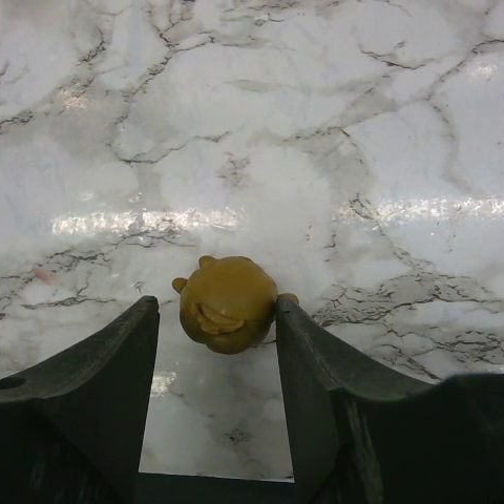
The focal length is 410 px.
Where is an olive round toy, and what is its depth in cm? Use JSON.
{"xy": [226, 301], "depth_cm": 14.2}
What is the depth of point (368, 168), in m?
0.187
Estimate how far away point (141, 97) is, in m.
0.202
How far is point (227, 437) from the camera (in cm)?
18.7
